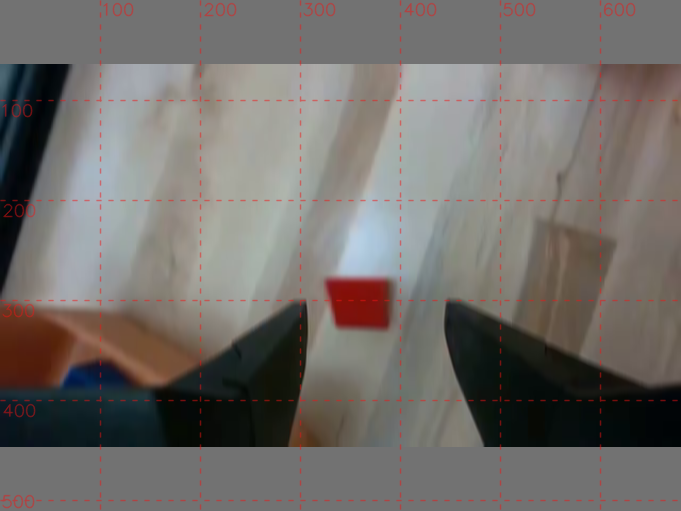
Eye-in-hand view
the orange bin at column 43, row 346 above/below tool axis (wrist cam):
6.3 cm down.
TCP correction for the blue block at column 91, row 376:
14.8 cm to the left and 6.9 cm down.
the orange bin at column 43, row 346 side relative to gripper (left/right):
Left.
